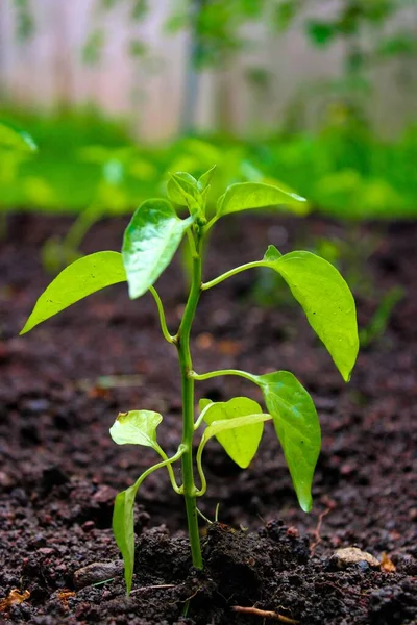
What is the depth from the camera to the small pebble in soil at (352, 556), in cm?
76.2
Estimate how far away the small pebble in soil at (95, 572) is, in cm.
72.7
